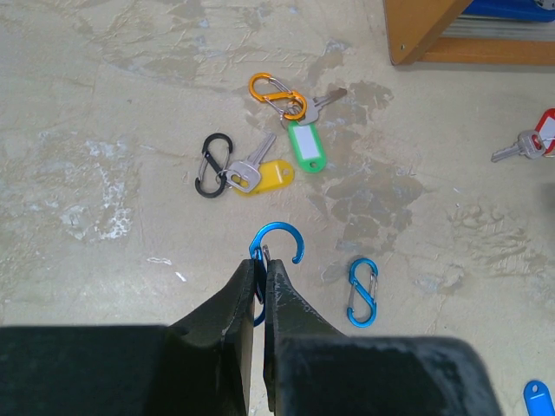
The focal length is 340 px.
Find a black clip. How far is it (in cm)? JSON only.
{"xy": [206, 158], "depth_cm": 25.3}
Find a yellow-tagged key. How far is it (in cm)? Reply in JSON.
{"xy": [276, 172], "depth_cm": 26.2}
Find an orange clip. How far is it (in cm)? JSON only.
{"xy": [286, 94], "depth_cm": 26.7}
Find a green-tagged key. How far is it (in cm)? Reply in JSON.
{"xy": [305, 139], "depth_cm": 26.6}
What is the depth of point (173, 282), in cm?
24.3
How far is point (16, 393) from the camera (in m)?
0.029
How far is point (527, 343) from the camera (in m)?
0.277
